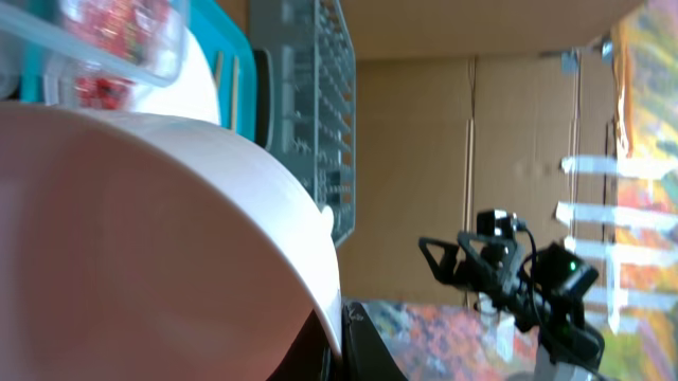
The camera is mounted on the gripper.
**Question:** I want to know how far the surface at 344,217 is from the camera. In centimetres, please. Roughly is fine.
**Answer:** roughly 94cm

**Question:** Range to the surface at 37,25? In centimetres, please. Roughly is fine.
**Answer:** roughly 11cm

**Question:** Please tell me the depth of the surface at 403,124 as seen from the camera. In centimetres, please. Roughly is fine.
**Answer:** roughly 111cm

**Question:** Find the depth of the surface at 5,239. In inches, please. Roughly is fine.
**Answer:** roughly 4in

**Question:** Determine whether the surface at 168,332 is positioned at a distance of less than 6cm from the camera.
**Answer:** no

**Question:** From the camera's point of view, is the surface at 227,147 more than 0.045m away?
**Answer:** yes

